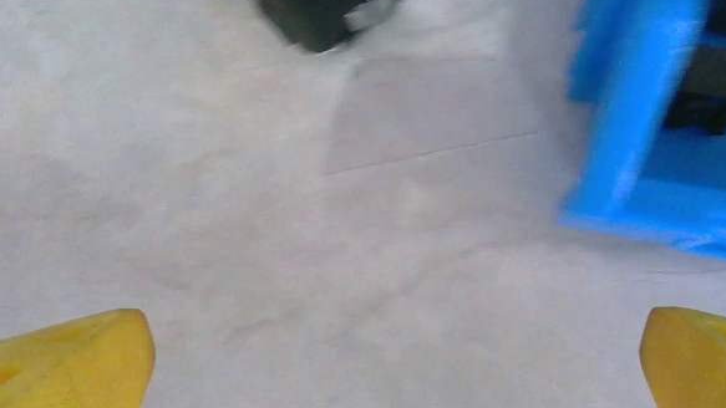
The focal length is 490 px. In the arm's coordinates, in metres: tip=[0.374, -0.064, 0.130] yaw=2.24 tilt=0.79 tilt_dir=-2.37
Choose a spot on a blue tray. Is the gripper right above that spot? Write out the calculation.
Blue tray: pixel (693, 190)
Going straight down, the gripper lands at: (422, 327)
Offset right in the picture ≈ 0.086 m
Offset up in the picture ≈ 0.039 m
Picture right, in the arm's axes = (cos(yaw), sin(yaw)) = (cos(2.24), sin(2.24)) = (-0.620, 0.784)
Picture up, in the arm's axes = (-sin(yaw), cos(yaw)) = (-0.784, -0.620)
Move = offset right · picture right + offset up · picture up = 0.086 · (-0.620, 0.784) + 0.039 · (-0.784, -0.620) = (-0.084, 0.043) m
Goal = tip + move = (0.374, -0.064) + (-0.084, 0.043) = (0.290, -0.021) m
Length of the move = √((-0.084)² + 0.043²) = 0.094 m
Lined up (within 0.02 m)? 0.094 ≥ 0.02, so no
